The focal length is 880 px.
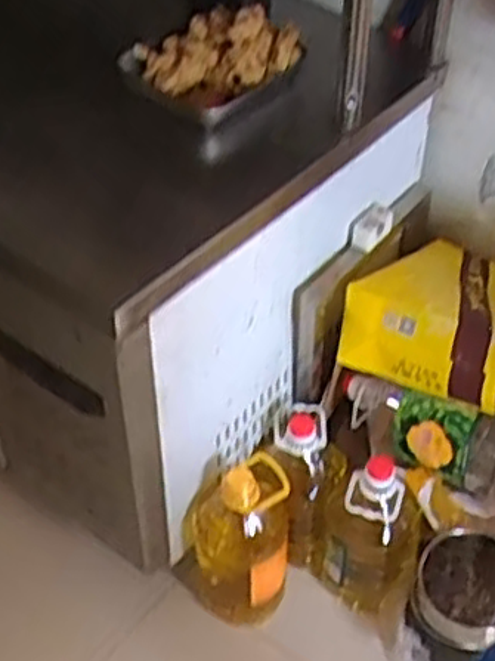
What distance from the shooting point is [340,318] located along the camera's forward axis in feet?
4.924

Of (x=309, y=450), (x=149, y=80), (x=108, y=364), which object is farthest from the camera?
(x=309, y=450)

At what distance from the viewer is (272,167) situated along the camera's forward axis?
146.2 cm

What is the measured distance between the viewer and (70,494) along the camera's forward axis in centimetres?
157.0

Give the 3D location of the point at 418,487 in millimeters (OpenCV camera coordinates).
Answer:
(304, 278, 1538)

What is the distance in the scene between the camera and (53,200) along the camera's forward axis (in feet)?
5.269

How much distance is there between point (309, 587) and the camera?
1.645 metres

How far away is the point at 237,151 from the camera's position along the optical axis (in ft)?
4.553

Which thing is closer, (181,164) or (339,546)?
(181,164)

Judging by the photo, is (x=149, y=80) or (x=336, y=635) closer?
(x=149, y=80)

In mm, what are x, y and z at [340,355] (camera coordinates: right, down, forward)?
(162, 44, 1524)

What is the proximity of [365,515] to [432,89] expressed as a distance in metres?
0.727

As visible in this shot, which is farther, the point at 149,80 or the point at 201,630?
the point at 201,630

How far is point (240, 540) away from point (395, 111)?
80.0 cm

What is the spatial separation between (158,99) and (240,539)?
2.377 ft

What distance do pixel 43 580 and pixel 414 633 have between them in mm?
700

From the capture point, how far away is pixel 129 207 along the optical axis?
1551 mm

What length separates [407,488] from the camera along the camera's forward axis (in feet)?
4.863

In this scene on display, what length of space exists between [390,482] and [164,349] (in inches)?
17.31

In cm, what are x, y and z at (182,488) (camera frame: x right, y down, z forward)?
(-11.2, 27.4, 152.2)

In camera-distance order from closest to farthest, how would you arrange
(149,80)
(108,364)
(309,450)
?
(108,364) < (149,80) < (309,450)

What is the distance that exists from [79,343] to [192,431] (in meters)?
0.358

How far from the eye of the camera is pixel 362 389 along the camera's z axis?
1.584 m
